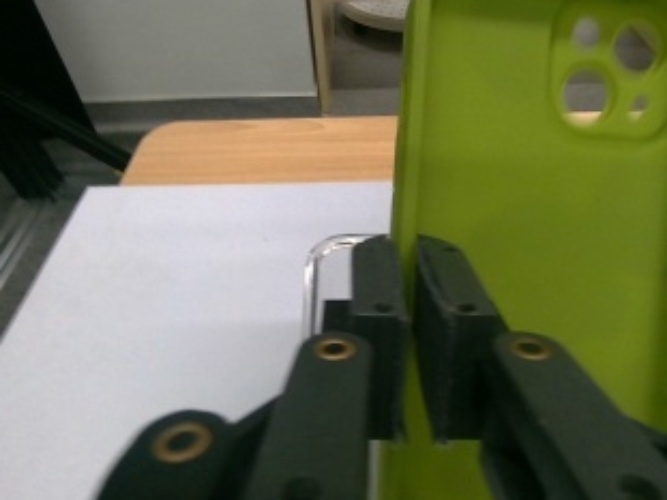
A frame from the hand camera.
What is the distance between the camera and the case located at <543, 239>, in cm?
Close to 13.7 cm.
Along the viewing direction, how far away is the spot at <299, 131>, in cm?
33.2 cm.
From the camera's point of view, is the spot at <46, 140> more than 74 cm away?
Yes
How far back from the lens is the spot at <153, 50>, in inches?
It's about 49.3 in away.
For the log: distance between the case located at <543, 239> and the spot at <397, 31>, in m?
~1.801 m
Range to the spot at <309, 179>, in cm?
Somewhere near 29.4 cm.
